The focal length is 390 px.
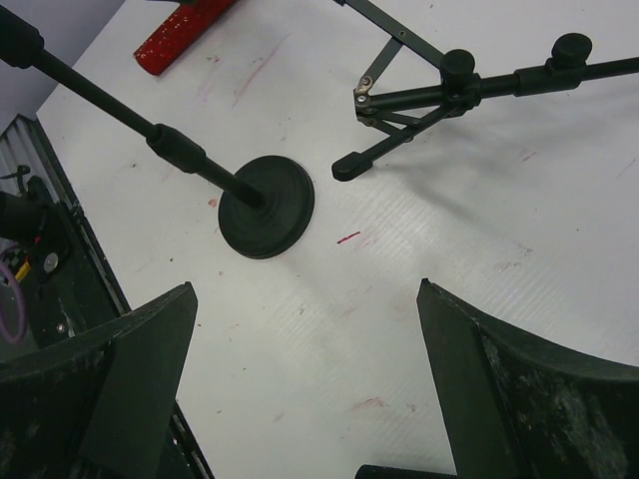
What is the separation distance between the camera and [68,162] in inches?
23.95

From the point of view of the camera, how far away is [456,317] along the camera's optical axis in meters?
0.109

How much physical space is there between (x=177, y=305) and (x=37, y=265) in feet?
1.806

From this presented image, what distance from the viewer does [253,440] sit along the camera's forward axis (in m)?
0.344

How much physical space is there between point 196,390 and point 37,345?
27.7 cm

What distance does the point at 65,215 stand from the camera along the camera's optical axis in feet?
1.868

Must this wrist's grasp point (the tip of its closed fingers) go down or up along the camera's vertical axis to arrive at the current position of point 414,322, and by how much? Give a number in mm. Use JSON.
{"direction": "down", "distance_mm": 45}

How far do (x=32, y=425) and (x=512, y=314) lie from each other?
290mm

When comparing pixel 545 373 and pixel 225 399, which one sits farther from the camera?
pixel 225 399

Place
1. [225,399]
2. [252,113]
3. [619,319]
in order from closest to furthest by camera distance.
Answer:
[619,319] → [225,399] → [252,113]

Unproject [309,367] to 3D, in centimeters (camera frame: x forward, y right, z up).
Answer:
(34.1, -1.2, -11.0)

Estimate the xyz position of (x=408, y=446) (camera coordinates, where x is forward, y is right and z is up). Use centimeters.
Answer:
(28.9, 6.4, -15.3)

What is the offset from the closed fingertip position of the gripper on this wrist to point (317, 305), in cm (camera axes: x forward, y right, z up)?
(20.5, 0.1, -3.8)

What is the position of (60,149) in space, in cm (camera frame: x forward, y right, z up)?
(63.0, -42.6, 15.0)

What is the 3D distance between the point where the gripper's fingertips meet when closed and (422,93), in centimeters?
19.4

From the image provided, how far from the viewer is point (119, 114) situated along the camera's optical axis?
25.3 cm

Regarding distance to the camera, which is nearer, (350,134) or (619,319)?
(619,319)

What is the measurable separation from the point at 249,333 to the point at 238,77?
31.8 centimetres

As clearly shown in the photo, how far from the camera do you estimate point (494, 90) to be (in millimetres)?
268

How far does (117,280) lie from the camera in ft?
1.589

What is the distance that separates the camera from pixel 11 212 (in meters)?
0.529

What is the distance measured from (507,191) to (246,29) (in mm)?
398

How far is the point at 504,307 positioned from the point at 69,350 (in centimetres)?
27.9

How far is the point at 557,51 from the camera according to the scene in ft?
0.817

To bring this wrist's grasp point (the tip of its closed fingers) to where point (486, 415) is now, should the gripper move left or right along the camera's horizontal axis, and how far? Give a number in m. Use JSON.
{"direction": "right", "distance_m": 0.044}

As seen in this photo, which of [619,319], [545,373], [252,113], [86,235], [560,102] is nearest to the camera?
[545,373]
